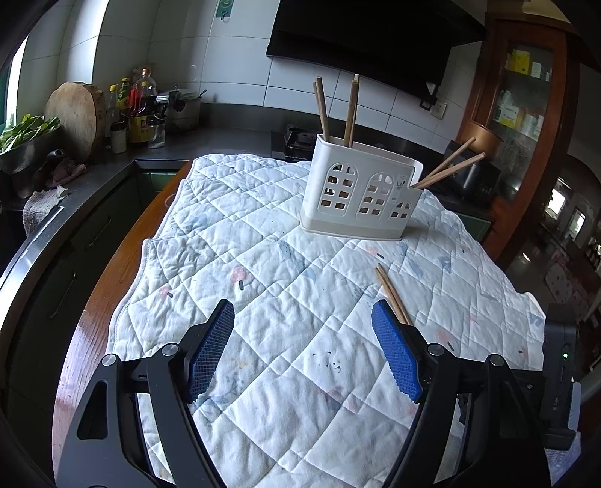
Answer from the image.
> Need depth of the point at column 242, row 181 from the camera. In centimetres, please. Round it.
About 46 cm.
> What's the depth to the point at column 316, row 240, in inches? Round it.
The depth is 14 in.
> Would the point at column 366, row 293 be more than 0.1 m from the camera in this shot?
yes
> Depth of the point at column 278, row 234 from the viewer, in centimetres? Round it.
I'd estimate 35 cm.
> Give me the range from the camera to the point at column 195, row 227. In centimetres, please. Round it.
Estimated at 32 cm.
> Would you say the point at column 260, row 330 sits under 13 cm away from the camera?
no
